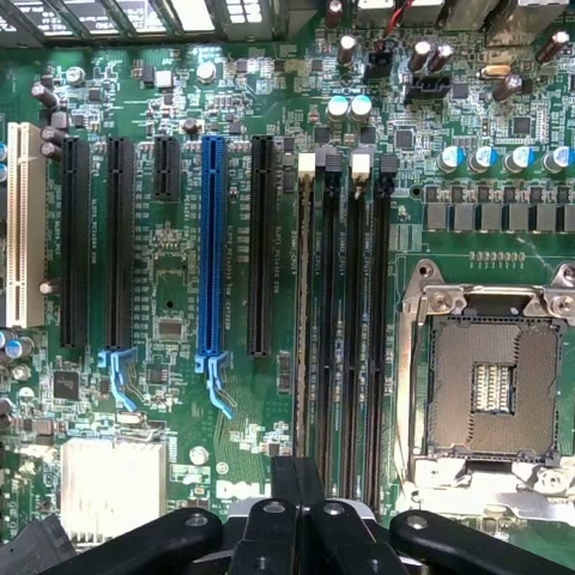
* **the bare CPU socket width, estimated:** 4.9 centimetres.
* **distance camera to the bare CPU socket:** 19.2 centimetres.
